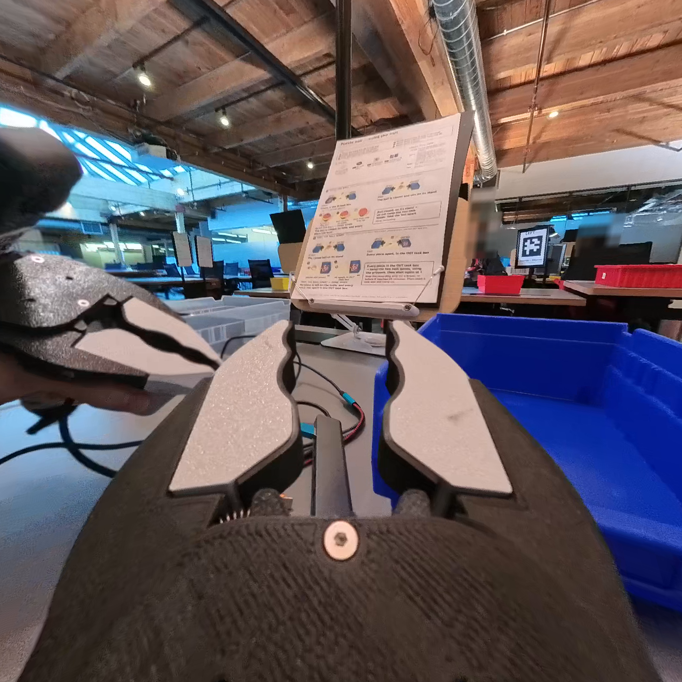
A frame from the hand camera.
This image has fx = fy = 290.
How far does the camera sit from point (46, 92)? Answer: 12.3 ft
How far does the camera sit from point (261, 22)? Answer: 10.1 ft
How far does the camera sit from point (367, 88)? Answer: 13.4 ft
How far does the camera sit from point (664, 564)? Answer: 0.4 ft
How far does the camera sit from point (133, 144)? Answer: 15.0 ft
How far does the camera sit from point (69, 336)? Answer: 0.5 ft
